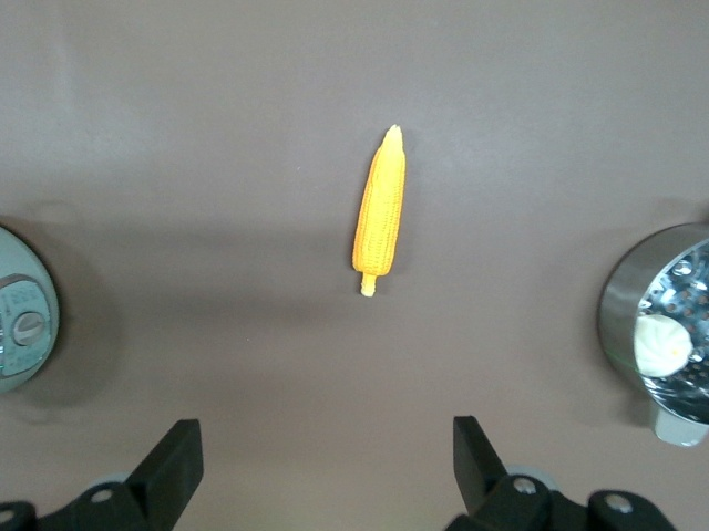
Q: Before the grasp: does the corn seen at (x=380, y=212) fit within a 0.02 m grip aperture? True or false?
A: false
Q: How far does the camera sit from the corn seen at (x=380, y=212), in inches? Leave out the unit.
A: 19.8
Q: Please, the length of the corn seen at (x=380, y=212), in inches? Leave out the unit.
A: 8.3
